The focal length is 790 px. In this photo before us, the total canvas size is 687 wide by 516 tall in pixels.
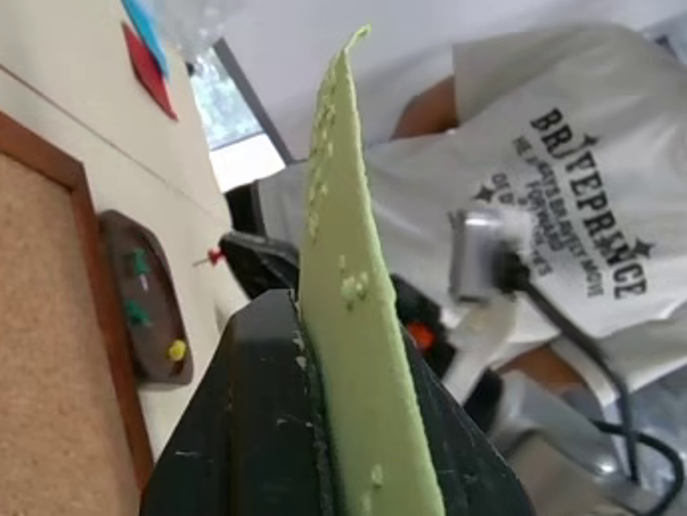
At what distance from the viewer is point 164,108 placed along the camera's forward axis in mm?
537

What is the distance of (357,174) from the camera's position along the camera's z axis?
0.279 ft

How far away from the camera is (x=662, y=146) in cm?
99.2

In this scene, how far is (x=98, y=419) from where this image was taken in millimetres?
281

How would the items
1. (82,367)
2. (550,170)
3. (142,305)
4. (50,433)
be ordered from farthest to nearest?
1. (550,170)
2. (142,305)
3. (82,367)
4. (50,433)

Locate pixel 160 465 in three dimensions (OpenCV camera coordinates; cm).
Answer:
(-1.6, 1.8, 6.8)

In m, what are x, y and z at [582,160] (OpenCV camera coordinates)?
(0.277, -0.116, 0.978)

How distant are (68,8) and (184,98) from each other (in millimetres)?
215

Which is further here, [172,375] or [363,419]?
[172,375]

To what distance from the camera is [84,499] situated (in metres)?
0.251

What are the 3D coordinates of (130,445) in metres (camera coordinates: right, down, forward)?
(-0.083, 0.073, 0.300)

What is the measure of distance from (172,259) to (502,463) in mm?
396

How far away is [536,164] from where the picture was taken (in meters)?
0.977

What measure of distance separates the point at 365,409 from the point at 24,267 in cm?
22.3

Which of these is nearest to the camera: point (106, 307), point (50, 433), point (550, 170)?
point (50, 433)

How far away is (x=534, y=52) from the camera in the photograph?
1.036 meters

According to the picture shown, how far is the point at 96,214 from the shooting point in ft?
1.186

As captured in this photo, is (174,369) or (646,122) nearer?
(174,369)

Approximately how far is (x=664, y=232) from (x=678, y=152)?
9.7 centimetres

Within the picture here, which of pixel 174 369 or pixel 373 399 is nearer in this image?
pixel 373 399

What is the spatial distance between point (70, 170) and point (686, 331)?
88.7cm

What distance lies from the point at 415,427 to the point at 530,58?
40.62 inches

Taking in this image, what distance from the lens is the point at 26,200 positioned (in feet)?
0.915
